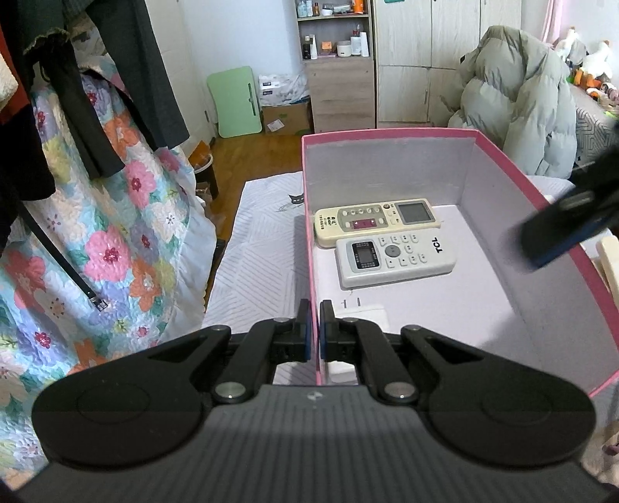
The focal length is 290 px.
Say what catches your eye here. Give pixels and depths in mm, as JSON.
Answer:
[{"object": "cream remote", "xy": [377, 223], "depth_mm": 315}, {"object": "white remote", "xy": [394, 257], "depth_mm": 280}, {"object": "pink box", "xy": [496, 232], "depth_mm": 269}]

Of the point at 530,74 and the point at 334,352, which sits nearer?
the point at 334,352

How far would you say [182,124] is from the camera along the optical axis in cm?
74.0

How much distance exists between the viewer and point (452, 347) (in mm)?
74

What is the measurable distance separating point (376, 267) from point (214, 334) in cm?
21.1

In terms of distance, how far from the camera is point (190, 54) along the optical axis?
1.737 meters

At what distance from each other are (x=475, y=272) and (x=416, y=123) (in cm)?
196.1

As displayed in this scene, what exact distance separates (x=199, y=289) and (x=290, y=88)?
157.4 centimetres

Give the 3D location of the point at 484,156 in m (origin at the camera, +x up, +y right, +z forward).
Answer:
(0.092, 0.191, 0.270)

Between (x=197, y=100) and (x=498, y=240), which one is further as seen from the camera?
(x=197, y=100)

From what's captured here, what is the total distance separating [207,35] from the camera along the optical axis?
170.4 centimetres

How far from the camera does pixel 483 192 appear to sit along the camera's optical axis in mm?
289

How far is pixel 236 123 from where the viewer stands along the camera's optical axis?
88.15 inches

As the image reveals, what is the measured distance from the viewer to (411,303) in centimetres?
25.8

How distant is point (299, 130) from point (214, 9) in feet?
3.990

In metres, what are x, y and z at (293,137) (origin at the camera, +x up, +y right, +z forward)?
(0.790, -0.145, 2.137)

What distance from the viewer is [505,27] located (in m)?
0.635
